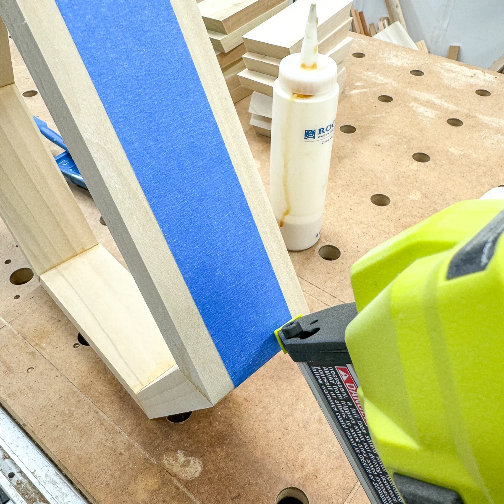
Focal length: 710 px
Q: Checking: how far is the blue plastic tool at (63,156) from my camera right now in centimeters?
A: 69.9 centimeters
Q: Report the depth value at the glue bottle nozzle. Answer in centimeters.
A: 51.1 centimeters
Q: nearer the camera? the glue bottle cap or the point at (223,251)
A: the point at (223,251)
Q: How do the point at (413,305) and the point at (69,68) compare, which is closer to the camera?
A: the point at (413,305)
Q: Camera-to-green accent on tool at (280,328) range in centimeters?
A: 46.8 centimeters
Q: What's the distance to the point at (206,304) from the camera position in centimeters?
A: 43.9 centimeters
